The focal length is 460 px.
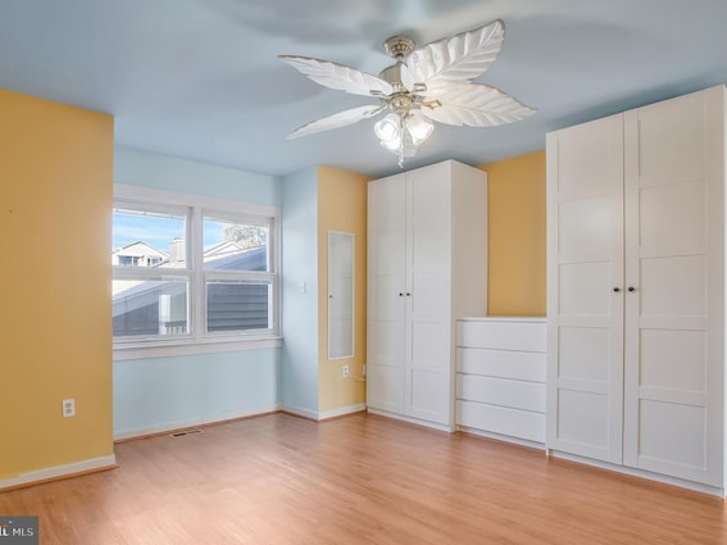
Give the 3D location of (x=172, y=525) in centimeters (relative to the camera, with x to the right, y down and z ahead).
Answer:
(-97, 128, 233)

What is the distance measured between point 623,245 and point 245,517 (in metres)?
2.78

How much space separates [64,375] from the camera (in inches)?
116

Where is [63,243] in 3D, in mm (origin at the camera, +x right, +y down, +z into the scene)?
(-1949, -191, 2982)

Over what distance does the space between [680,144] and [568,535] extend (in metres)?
2.29

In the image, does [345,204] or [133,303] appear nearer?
[133,303]

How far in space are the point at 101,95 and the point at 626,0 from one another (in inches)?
113

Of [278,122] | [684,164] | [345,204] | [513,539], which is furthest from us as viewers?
[345,204]

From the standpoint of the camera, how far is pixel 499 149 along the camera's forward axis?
12.9ft

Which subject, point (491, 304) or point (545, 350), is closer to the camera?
point (545, 350)

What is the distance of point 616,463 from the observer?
9.78 feet

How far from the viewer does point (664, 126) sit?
284 centimetres

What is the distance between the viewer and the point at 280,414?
4.55m

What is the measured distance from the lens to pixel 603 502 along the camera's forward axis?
2580 millimetres

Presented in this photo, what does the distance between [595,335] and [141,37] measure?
317 centimetres

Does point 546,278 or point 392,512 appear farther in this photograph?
point 546,278

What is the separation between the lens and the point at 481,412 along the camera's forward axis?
3800 millimetres

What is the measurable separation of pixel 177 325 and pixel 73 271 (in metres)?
1.25

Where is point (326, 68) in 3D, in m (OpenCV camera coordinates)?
(-0.16, -0.86, 1.94)

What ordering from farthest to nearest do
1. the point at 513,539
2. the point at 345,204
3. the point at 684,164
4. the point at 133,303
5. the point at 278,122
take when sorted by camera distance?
the point at 345,204, the point at 133,303, the point at 278,122, the point at 684,164, the point at 513,539

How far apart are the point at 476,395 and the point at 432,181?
1885 mm

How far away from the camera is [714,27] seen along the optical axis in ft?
7.06

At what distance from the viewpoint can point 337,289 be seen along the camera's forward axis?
463 cm
